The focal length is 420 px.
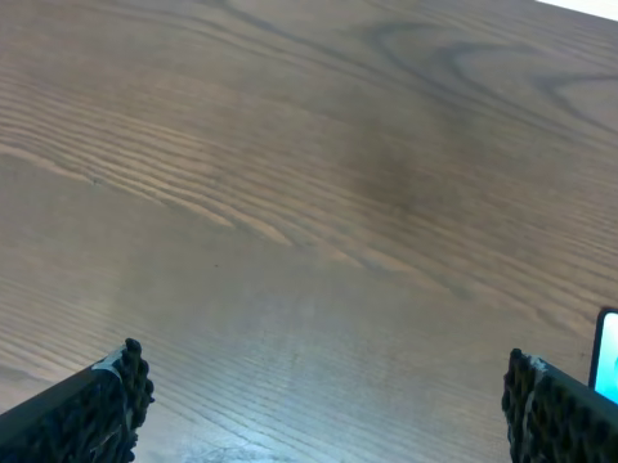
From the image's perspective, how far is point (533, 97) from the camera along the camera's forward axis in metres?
0.43

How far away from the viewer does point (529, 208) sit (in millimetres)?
405

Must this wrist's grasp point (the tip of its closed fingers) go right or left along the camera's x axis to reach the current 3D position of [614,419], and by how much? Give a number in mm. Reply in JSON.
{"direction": "right", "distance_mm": 47}

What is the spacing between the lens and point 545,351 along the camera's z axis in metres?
0.37

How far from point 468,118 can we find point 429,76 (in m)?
0.06

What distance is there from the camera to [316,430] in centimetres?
37.1

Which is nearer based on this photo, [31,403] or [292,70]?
[31,403]

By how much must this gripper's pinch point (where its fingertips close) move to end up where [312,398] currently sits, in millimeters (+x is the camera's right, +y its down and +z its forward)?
(0, 117, 283)

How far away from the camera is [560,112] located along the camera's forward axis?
0.43 m

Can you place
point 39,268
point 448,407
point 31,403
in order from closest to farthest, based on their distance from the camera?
point 31,403
point 448,407
point 39,268

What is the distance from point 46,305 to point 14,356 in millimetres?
53

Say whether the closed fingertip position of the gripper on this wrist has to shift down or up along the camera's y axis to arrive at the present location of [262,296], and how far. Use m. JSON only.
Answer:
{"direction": "down", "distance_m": 0.028}

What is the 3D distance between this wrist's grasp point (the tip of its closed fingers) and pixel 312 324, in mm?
302

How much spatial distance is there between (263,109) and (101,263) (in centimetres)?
22.5

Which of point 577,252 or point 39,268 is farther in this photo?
point 39,268

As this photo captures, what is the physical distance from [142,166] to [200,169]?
0.200ft

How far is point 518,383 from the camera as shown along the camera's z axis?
0.320 feet

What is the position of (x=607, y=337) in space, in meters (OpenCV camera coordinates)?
(0.272, 0.097, 0.365)

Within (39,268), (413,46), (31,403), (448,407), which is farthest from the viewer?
(413,46)

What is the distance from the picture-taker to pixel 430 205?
0.41m

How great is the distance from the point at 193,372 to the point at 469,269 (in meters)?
0.28

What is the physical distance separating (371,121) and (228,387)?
29.8 centimetres

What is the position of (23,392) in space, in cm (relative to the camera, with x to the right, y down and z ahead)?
(-26.3, 14.9, 39.6)

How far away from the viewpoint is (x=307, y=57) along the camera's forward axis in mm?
460

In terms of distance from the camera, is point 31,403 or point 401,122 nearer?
point 31,403

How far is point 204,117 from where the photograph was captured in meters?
0.45

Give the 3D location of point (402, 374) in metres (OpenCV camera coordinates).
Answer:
(0.085, 0.131, 0.377)
